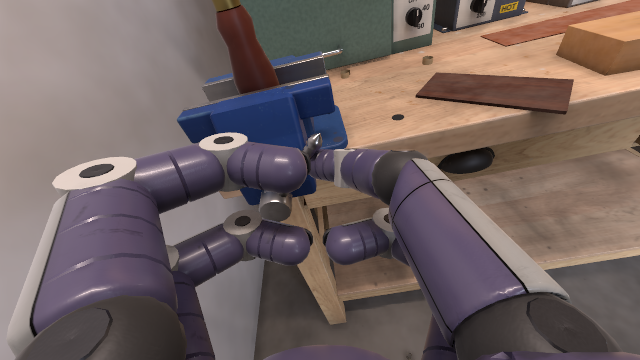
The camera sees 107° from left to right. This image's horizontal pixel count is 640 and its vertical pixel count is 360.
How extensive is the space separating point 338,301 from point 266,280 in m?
0.48

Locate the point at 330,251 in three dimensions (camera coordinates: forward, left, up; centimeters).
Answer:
(15.4, -0.7, -4.6)

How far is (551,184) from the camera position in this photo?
956mm

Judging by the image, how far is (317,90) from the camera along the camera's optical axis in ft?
0.67

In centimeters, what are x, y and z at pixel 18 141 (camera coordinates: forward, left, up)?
(36.7, 46.5, 5.9)

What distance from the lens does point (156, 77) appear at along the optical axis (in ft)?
2.32

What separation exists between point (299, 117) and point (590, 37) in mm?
468

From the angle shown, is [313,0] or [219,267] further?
[313,0]

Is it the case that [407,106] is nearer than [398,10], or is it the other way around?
[407,106]

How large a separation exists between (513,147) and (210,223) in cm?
86.1

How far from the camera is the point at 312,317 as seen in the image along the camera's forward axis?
1.01 metres

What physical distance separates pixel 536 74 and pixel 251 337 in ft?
3.83

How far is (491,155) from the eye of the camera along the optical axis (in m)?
0.42

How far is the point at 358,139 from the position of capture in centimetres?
35.1

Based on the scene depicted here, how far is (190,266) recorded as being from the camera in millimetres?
137

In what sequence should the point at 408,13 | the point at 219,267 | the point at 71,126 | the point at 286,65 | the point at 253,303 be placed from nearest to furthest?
the point at 219,267
the point at 286,65
the point at 71,126
the point at 408,13
the point at 253,303

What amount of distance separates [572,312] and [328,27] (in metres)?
0.59

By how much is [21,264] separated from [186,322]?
44.3 cm

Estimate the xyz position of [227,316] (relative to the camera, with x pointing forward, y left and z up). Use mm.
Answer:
(823, 319, -471)

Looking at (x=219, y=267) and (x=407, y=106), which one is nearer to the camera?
(x=219, y=267)

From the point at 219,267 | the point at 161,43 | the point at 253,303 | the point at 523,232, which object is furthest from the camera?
the point at 253,303

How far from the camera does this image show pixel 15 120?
36.9 cm

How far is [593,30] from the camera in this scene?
1.157 ft
